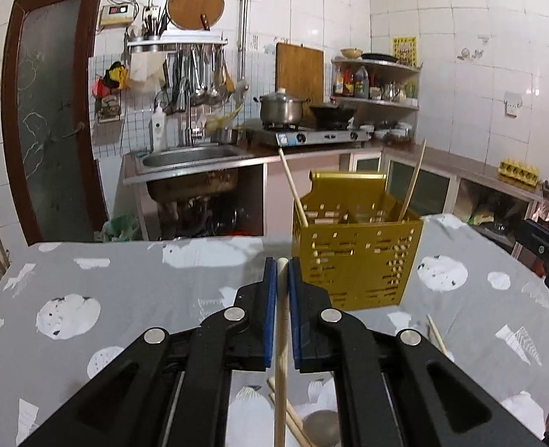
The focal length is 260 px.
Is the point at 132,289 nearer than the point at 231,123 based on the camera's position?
Yes

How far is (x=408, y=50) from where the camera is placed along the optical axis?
5.182ft

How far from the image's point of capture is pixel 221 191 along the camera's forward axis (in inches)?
46.01

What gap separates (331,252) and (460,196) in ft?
4.551

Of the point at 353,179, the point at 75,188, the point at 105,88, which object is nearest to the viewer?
the point at 353,179

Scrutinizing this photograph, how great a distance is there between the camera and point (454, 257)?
402 millimetres

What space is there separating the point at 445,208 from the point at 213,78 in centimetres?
157.5

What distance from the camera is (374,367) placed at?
5.1cm

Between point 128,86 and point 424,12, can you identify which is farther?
point 424,12

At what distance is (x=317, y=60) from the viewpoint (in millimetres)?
1640

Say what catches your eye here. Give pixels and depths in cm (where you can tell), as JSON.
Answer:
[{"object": "wooden chopstick", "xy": [280, 395], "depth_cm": 9.7}, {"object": "yellow caddy", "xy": [354, 258], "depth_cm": 28.0}, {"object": "grey patterned tabletop", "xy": [116, 283], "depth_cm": 33.8}, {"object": "metal spoon", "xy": [323, 428]}]

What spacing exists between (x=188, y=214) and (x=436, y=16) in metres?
2.400

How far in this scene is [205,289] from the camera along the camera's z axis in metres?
0.349

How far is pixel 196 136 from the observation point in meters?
1.385

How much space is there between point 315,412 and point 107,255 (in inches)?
16.32

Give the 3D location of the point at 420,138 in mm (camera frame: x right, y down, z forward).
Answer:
(1209, -684, 1791)

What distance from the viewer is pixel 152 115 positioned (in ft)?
3.984

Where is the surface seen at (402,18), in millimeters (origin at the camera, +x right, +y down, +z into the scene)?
(1108, -1755, 1475)
